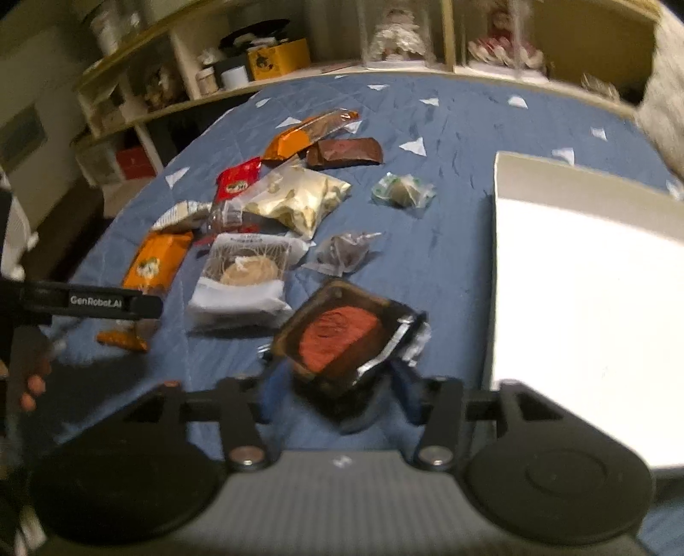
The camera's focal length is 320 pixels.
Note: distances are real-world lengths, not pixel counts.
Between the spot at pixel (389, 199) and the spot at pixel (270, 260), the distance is fourteen centimetres.
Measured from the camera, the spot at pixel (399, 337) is fourteen centimetres away.
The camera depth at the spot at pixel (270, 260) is twenty-three centimetres.
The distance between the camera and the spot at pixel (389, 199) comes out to thirty centimetres.
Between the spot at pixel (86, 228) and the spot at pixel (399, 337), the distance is seventy-one centimetres.
